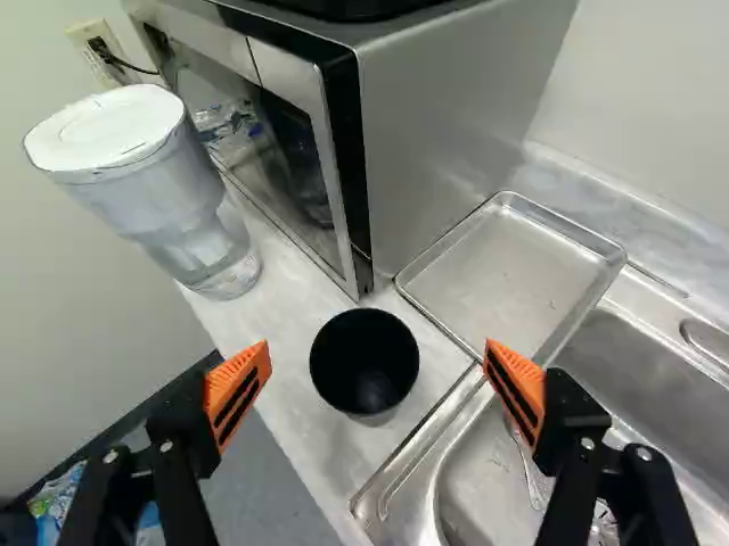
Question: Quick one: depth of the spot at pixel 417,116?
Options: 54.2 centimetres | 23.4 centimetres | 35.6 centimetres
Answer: 23.4 centimetres

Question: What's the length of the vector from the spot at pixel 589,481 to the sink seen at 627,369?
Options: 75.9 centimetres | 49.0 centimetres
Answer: 49.0 centimetres

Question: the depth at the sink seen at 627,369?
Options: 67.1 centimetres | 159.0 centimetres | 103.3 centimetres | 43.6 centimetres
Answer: 43.6 centimetres

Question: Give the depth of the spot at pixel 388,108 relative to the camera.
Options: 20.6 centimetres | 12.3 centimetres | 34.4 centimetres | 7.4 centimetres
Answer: 20.6 centimetres

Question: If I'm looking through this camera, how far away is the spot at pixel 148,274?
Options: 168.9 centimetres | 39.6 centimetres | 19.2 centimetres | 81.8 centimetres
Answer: 81.8 centimetres

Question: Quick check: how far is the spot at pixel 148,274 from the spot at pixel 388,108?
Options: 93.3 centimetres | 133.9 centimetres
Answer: 93.3 centimetres

